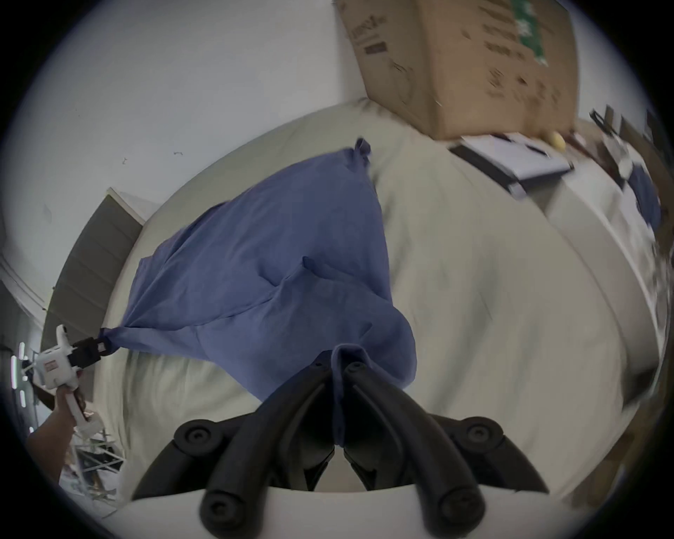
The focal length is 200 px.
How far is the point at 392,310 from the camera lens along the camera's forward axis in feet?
0.54

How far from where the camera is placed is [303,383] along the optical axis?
0.249 feet

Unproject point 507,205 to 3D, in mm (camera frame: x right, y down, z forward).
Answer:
(222, -84, 189)

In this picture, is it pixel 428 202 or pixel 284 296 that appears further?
pixel 428 202

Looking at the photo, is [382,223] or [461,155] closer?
[382,223]

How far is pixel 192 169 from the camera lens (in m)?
0.78

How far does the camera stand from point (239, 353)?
18.2 centimetres

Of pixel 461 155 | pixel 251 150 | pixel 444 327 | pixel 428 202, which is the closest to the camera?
pixel 444 327

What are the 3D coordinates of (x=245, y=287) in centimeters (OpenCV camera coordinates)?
(-11.2, 2.2, 23.0)

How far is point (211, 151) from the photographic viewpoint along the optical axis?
0.74 metres

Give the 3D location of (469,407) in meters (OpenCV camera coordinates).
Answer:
(0.104, 0.108, 0.108)

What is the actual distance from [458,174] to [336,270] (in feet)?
0.77

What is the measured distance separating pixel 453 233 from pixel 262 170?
0.45 m

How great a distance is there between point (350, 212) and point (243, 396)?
0.24m

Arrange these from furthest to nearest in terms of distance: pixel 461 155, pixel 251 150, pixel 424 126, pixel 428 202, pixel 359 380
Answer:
pixel 251 150
pixel 424 126
pixel 461 155
pixel 428 202
pixel 359 380

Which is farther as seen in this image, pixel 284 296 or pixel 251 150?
pixel 251 150

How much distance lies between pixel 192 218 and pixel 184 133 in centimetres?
62.3

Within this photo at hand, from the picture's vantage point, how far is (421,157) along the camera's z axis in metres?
0.28

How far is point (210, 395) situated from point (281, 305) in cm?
14.7

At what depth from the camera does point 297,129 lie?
567 mm

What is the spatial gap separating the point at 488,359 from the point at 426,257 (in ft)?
0.38

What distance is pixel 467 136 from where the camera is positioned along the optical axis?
0.934 feet

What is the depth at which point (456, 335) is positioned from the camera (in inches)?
5.63
